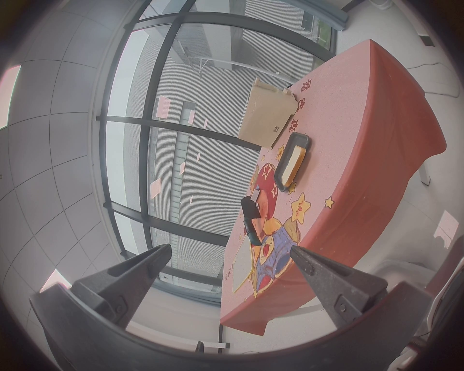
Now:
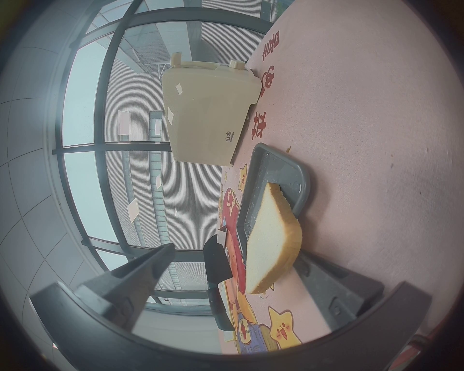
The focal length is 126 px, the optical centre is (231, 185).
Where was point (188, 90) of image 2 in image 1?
[262, 101]
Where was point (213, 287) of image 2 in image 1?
[248, 219]
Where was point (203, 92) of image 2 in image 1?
[269, 103]
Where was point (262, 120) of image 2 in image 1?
[295, 123]
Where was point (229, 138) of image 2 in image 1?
[275, 130]
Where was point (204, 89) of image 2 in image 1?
[270, 102]
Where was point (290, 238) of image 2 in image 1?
[302, 150]
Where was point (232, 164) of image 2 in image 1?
[272, 147]
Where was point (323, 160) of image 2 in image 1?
[314, 135]
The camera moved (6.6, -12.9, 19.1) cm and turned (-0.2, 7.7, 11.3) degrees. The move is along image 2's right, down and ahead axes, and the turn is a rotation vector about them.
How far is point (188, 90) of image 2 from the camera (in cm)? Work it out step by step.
Same point in image 1: (262, 101)
Lens distortion: too large to triangulate
Depth by eye ≈ 16.3 cm
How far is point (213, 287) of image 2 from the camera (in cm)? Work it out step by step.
Same point in image 1: (248, 219)
Lens distortion: too large to triangulate
Depth by eye ≈ 24.4 cm
